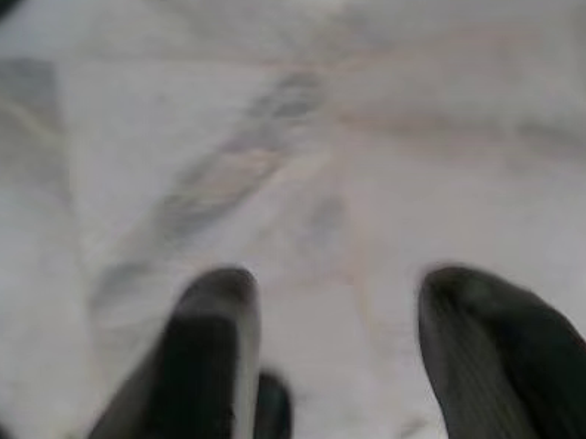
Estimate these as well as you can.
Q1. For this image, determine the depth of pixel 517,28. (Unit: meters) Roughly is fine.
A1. Close to 0.84 m.

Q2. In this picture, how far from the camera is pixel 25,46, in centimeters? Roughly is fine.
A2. Around 83 cm.

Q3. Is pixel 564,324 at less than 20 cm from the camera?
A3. Yes

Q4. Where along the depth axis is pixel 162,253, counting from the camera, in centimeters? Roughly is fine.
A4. Close to 71 cm.

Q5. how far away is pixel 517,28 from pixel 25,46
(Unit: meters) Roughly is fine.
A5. 0.68 m

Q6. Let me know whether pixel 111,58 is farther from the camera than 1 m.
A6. No

